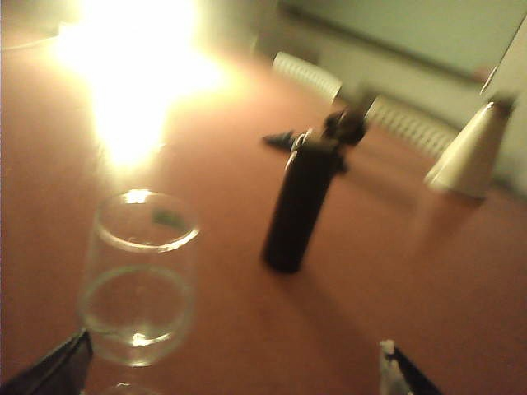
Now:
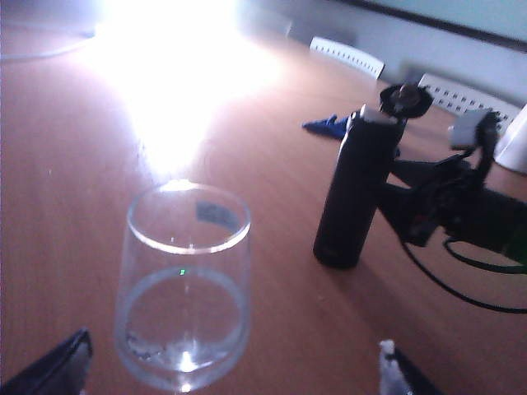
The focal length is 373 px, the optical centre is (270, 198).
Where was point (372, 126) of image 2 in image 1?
[314, 150]
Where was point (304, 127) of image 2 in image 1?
[261, 139]
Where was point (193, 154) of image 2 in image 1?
[154, 159]
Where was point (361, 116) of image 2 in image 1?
[306, 140]
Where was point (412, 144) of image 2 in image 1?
[361, 161]
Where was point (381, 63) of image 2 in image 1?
[340, 83]
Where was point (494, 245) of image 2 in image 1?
moved
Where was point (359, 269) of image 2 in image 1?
[303, 274]
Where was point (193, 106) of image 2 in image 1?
[156, 112]
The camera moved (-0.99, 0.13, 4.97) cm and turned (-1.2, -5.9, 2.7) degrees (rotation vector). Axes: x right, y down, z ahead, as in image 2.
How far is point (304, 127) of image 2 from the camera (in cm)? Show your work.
Match in image 1: (261, 139)
Lens distortion: small
Corrected for the turn = (261, 139) rotated by (1.2, 5.9, -2.7) degrees = (297, 130)
Disparity in x = 297 - 304 = -7 px, too small to triangulate
Depth ≈ 92.1 cm
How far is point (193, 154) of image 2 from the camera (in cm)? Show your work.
Match in image 1: (154, 159)
Lens distortion: small
Corrected for the turn = (154, 159) rotated by (1.2, 5.9, -2.7) degrees = (193, 157)
Disparity in y = 157 - 154 = 3 px, too small to triangulate
Depth ≈ 71.8 cm
